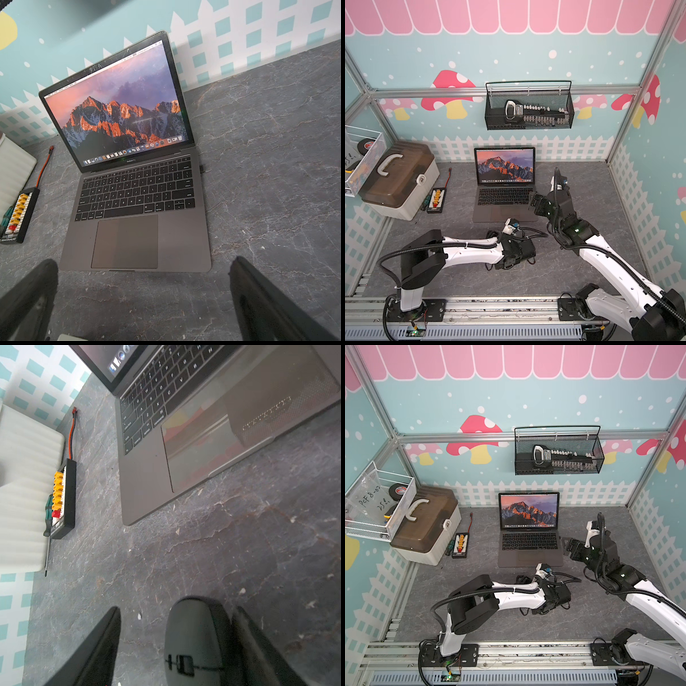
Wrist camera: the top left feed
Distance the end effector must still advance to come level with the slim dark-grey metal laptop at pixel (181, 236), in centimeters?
18 cm
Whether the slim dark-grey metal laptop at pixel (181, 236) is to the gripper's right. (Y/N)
Y
